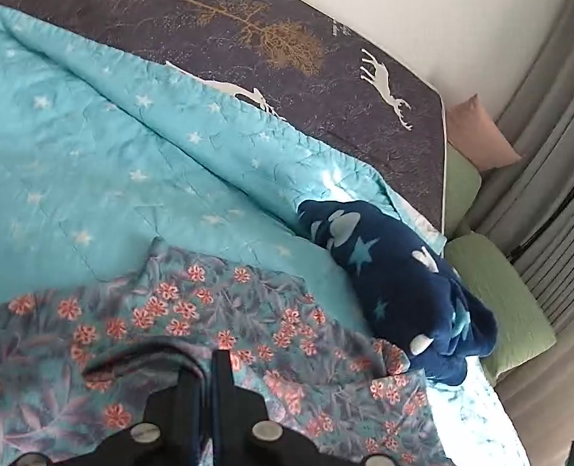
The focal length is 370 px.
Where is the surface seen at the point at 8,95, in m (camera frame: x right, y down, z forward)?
(-0.420, -0.238, 0.427)

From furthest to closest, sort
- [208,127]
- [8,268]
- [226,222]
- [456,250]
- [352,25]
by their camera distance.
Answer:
[456,250], [352,25], [208,127], [226,222], [8,268]

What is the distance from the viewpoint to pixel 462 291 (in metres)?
0.454

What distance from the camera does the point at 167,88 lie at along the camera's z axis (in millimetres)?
603

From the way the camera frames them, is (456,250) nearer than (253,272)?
No

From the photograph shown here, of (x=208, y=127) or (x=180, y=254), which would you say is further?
(x=208, y=127)

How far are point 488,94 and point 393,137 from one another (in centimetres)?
72.0

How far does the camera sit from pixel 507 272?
1136 millimetres

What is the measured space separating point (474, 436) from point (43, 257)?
56.4cm

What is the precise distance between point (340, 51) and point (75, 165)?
87.4 cm

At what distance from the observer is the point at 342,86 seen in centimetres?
98.1

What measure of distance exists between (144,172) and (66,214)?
0.780ft

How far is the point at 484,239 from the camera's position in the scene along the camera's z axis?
1.285 meters

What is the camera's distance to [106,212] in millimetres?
320

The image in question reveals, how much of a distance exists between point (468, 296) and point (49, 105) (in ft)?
2.229

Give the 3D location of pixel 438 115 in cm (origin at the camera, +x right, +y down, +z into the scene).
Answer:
(57.1, -43.3, 122.3)

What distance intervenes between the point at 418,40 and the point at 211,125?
973 millimetres

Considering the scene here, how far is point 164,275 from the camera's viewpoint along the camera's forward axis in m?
0.290

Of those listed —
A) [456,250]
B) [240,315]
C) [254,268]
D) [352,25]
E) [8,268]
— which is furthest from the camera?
[456,250]

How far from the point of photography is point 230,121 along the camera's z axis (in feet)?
2.182

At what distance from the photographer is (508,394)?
1111mm

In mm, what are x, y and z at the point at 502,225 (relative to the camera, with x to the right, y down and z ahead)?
(905, -56, 1330)

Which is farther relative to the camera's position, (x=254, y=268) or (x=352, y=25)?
(x=352, y=25)
